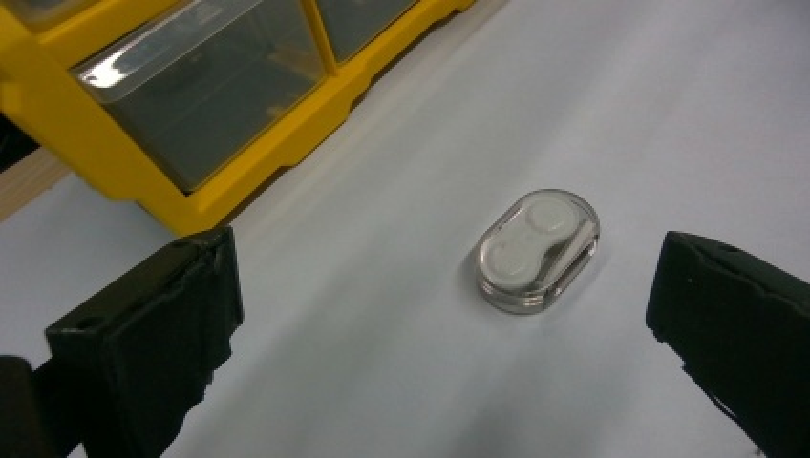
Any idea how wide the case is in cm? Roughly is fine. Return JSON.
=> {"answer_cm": 4}
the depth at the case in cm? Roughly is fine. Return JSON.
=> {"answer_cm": 18}
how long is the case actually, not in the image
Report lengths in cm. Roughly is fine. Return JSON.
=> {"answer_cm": 6}
